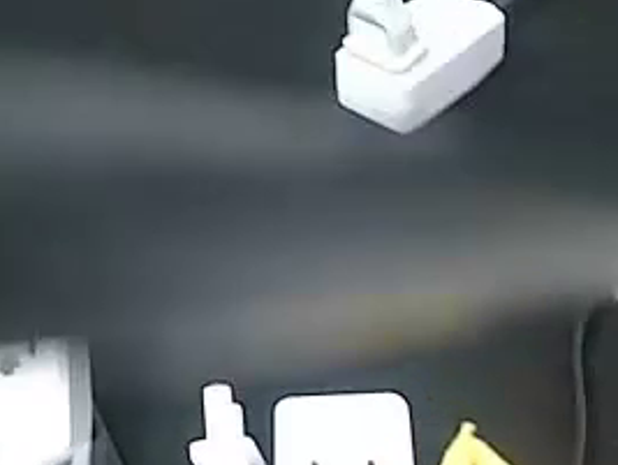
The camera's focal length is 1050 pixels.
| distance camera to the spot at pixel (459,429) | 25.5 cm |
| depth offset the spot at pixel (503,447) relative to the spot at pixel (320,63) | -10.0 cm |
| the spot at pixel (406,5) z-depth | 30.8 cm |
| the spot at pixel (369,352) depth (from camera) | 27.2 cm |
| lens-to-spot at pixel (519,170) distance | 31.2 cm |
